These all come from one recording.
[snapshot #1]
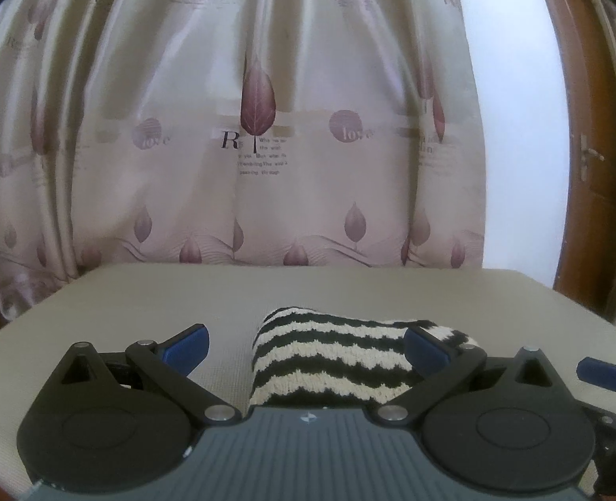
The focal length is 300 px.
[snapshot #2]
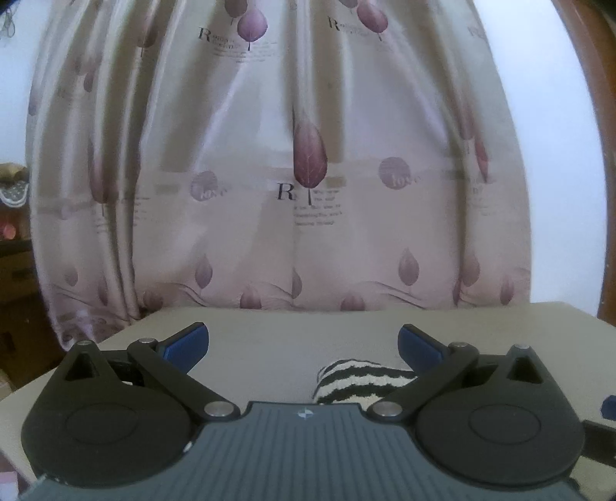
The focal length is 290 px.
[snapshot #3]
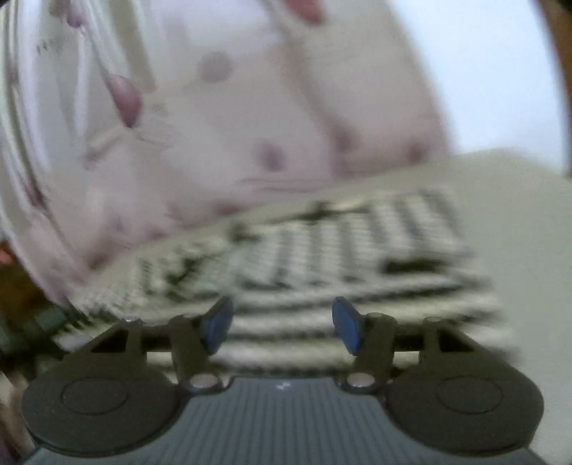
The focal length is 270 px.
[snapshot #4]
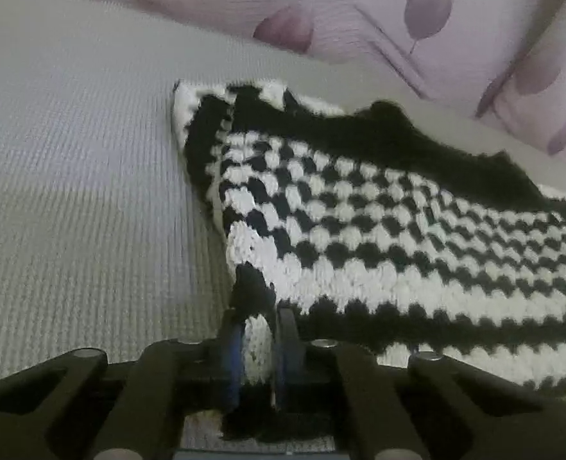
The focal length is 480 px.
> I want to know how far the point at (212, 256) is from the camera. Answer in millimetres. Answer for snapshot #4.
206 millimeters
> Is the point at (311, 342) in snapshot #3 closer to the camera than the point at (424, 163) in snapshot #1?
Yes
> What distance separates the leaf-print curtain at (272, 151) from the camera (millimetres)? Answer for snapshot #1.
578 millimeters
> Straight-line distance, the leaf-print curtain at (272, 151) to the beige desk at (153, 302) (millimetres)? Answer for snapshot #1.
371 millimeters
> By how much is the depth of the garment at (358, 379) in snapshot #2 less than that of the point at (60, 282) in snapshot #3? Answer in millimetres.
602 millimeters
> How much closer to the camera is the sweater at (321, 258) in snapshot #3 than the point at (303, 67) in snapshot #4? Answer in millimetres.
107 millimeters
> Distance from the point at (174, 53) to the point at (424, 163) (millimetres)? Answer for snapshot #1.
654 millimeters
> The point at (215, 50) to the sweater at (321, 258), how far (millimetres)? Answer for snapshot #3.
462 millimeters
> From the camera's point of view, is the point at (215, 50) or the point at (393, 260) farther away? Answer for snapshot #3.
The point at (215, 50)
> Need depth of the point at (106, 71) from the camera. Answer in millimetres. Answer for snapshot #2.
568 millimeters
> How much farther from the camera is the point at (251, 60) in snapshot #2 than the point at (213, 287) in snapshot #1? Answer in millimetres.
91 millimeters
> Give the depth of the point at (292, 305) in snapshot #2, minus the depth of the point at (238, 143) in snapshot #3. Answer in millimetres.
158 millimeters
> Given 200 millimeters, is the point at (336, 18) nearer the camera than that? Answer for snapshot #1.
No
